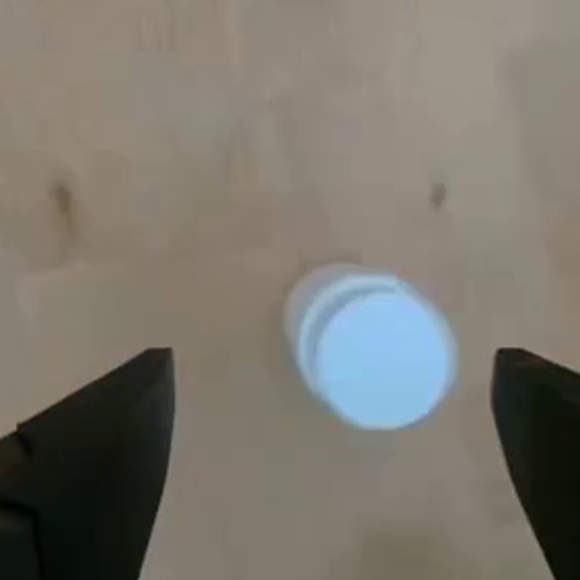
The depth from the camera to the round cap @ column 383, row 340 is 16 centimetres.
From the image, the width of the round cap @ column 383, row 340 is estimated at 3 centimetres.
